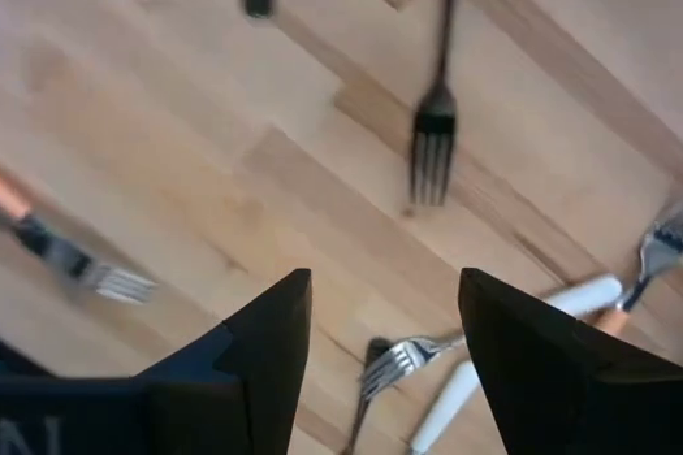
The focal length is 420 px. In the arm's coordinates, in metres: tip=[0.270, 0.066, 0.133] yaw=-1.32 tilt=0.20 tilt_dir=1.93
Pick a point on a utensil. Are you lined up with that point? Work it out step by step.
Utensil: at (433, 125)
Going straight down, the gripper lands at: (424, 161)
Gap right in the picture ≈ 0.004 m
Gap up in the picture ≈ 0.020 m
Picture right, in the arm's axes = (cos(yaw), sin(yaw)) = (cos(-1.32), sin(-1.32)) = (0.248, -0.969)
Picture up, in the arm's axes = (-sin(yaw), cos(yaw)) = (0.969, 0.248)
Move = gap right × picture right + gap up × picture up = 0.004 × (0.248, -0.969) + 0.020 × (0.969, 0.248) = (0.020, 0.001) m
Goal = tip + move = (0.270, 0.066) + (0.020, 0.001) = (0.290, 0.067) m
Length of the move = √(0.020² + 0.001²) = 0.02002 m
Lined up (within 0.02 m)? 0.02002 ≥ 0.02, so no
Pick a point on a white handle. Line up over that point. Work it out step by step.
White handle: at (593, 294)
Going straight down, the gripper lands at: (424, 161)
Gap right in the picture ≈ 0.104 m
Gap up in the picture ≈ -0.074 m
Picture right, in the arm's axes = (cos(yaw), sin(yaw)) = (cos(-1.32), sin(-1.32)) = (0.248, -0.969)
Picture up, in the arm's axes = (-sin(yaw), cos(yaw)) = (0.969, 0.248)
Move = gap right × picture right + gap up × picture up = 0.104 × (0.248, -0.969) + (-0.074) × (0.969, 0.248) = (-0.046, -0.119) m
Goal = tip + move = (0.270, 0.066) + (-0.046, -0.119) = (0.224, -0.053) m
Length of the move = √((-0.046)² + (-0.119)²) = 0.128 m
Lined up already (within 0.02 m)? 0.128 ≥ 0.02, so no
